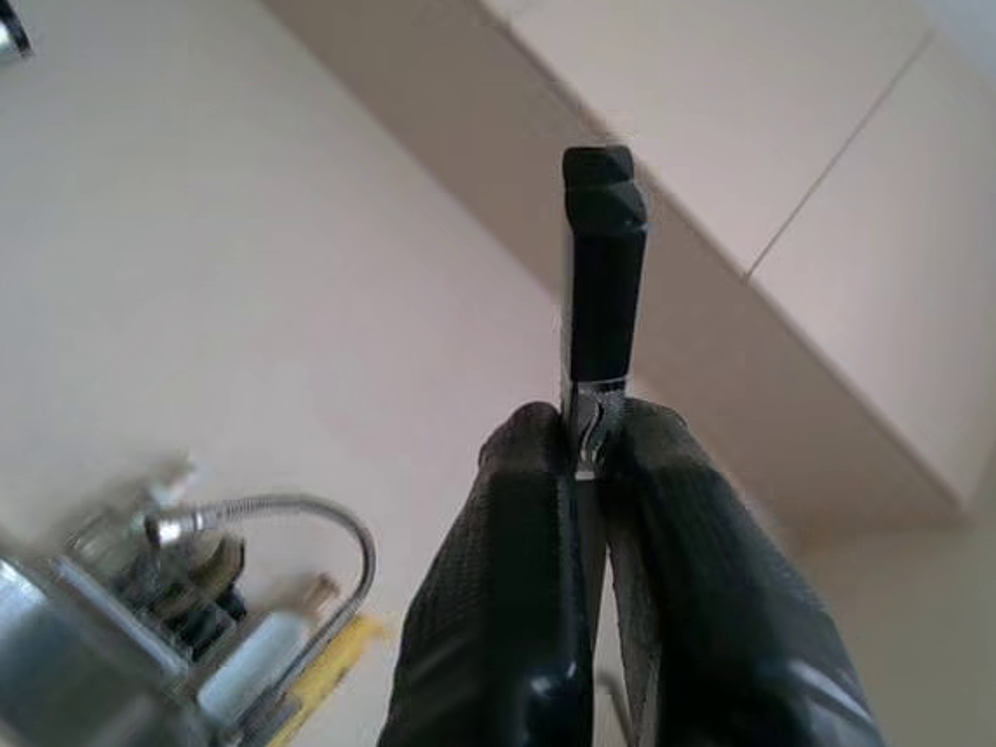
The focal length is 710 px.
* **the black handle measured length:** 2.8 cm.
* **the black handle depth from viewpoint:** 7.6 cm.
